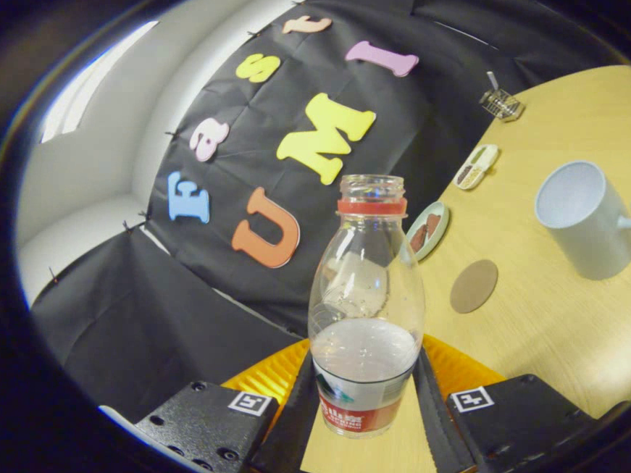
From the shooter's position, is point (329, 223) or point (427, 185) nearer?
point (427, 185)

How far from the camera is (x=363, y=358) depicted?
0.09 metres

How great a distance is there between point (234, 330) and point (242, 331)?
0.04 metres

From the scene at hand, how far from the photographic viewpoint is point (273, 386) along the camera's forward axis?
84 mm

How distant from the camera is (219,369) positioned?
730mm

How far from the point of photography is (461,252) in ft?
1.33

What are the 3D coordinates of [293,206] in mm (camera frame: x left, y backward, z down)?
(92, -925, -138)

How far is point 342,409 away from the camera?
0.10 metres

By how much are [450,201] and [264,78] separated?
102.7 cm

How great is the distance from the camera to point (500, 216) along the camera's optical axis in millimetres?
329

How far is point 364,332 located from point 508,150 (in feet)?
2.02

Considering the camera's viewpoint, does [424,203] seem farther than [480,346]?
Yes

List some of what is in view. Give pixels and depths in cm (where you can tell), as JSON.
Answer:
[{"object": "wire basket", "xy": [500, 103]}, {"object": "round brown coaster", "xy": [474, 286], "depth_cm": 30.2}, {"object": "white cup", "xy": [590, 219]}, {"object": "bottle", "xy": [365, 302], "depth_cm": 9.1}, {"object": "table", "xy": [586, 338]}]

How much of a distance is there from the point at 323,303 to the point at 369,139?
83.8cm

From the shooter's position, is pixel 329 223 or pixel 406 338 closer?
pixel 406 338

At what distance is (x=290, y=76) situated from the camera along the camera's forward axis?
0.81 m

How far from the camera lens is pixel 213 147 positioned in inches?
38.31

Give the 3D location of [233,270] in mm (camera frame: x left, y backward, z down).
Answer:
(392, -1045, 179)
